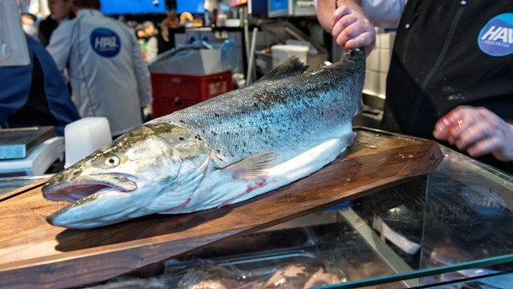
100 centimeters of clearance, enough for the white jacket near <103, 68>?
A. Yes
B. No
A
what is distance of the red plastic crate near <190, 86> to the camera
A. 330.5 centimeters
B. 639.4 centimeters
A
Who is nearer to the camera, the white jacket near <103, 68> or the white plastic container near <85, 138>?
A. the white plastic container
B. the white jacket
A
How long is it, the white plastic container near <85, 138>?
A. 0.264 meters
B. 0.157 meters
B
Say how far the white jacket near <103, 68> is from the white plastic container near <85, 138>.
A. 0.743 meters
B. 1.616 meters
B
